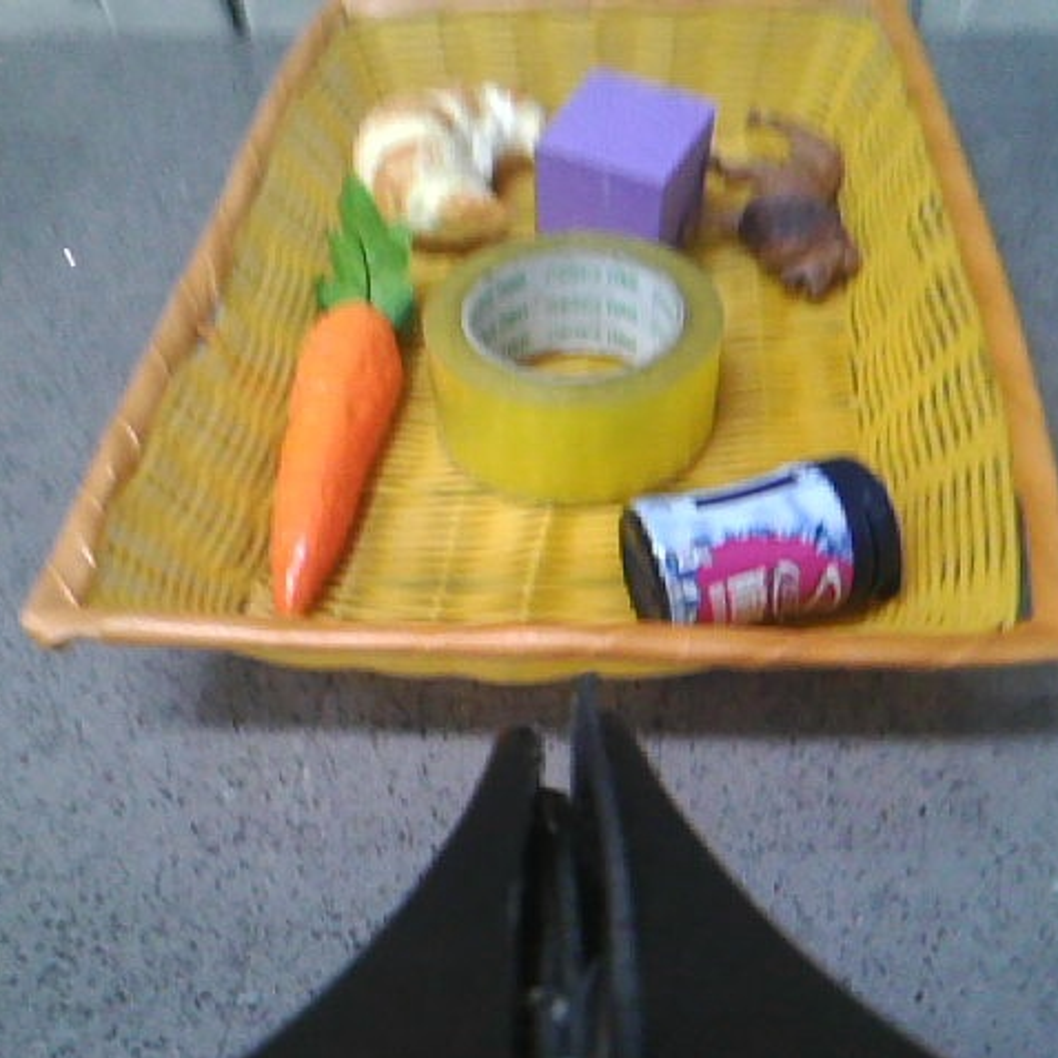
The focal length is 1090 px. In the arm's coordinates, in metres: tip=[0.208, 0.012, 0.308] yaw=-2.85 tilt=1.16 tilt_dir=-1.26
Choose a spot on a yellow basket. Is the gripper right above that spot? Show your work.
Yellow basket: at (903, 375)
Going straight down, the gripper lands: below the image
Offset right in the image ≈ 0.118 m
Offset up in the image ≈ 0.260 m
Image right, in the arm's axes = (cos(yaw), sin(yaw)) = (cos(-2.85), sin(-2.85)) = (-0.958, -0.287)
Image up, in the arm's axes = (-sin(yaw), cos(yaw)) = (0.287, -0.958)
Move = offset right × image right + offset up × image up = 0.118 × (-0.958, -0.287) + 0.260 × (0.287, -0.958) = (-0.038, -0.283) m
New position = tip + move = (0.208, 0.012) + (-0.038, -0.283) = (0.170, -0.271) m
Distance to move = √((-0.038)² + (-0.283)²) = 0.286 m
Lined up (within 0.02 m)? 0.286 ≥ 0.02, so no
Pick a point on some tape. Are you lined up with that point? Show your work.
Tape: at (624, 304)
Going straight down, the gripper lands: below the image
Offset right in the image ≈ 0.018 m
Offset up in the image ≈ 0.305 m
Image right, in the arm's axes = (cos(yaw), sin(yaw)) = (cos(-2.85), sin(-2.85)) = (-0.958, -0.287)
Image up, in the arm's axes = (-sin(yaw), cos(yaw)) = (0.287, -0.958)
Move = offset right × image right + offset up × image up = 0.018 × (-0.958, -0.287) + 0.305 × (0.287, -0.958) = (0.070, -0.297) m
New position = tip + move = (0.208, 0.012) + (0.070, -0.297) = (0.278, -0.285) m
Distance to move = √(0.070² + (-0.297)²) = 0.305 m
Lined up (within 0.02 m)? 0.305 ≥ 0.02, so no
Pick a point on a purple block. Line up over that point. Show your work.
Purple block: at (624, 154)
Going straight down, the gripper lands: below the image
Offset right in the image ≈ 0.023 m
Offset up in the image ≈ 0.361 m
Image right, in the arm's axes = (cos(yaw), sin(yaw)) = (cos(-2.85), sin(-2.85)) = (-0.958, -0.287)
Image up, in the arm's axes = (-sin(yaw), cos(yaw)) = (0.287, -0.958)
Move = offset right × image right + offset up × image up = 0.023 × (-0.958, -0.287) + 0.361 × (0.287, -0.958) = (0.082, -0.352) m
New position = tip + move = (0.208, 0.012) + (0.082, -0.352) = (0.290, -0.340) m
Distance to move = √(0.082² + (-0.352)²) = 0.361 m
Lined up to begin with (within 0.02 m)? 0.361 ≥ 0.02, so no
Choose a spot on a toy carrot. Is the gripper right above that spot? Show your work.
Toy carrot: at (347, 387)
Going straight down, the gripper lands: below the image
Offset right in the image ≈ -0.087 m
Offset up in the image ≈ 0.259 m
Image right, in the arm's axes = (cos(yaw), sin(yaw)) = (cos(-2.85), sin(-2.85)) = (-0.958, -0.287)
Image up, in the arm's axes = (-sin(yaw), cos(yaw)) = (0.287, -0.958)
Move = offset right × image right + offset up × image up = -0.087 × (-0.958, -0.287) + 0.259 × (0.287, -0.958) = (0.158, -0.223) m
New position = tip + move = (0.208, 0.012) + (0.158, -0.223) = (0.366, -0.211) m
Distance to move = √(0.158² + (-0.223)²) = 0.273 m
Lined up (within 0.02 m)? 0.273 ≥ 0.02, so no
